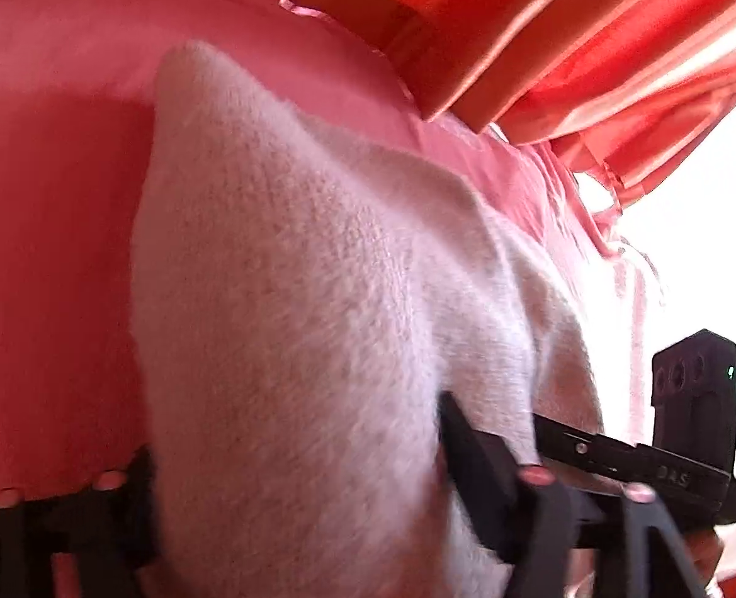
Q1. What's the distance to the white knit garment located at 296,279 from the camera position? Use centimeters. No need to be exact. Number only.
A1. 9

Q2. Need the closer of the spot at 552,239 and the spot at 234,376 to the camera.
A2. spot at 234,376

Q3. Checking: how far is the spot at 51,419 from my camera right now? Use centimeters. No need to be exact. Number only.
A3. 9

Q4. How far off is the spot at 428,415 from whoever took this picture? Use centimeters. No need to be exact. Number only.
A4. 10

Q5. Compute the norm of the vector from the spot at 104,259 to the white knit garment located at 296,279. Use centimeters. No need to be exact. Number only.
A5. 9

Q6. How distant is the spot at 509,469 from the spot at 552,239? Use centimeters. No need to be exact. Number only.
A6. 46

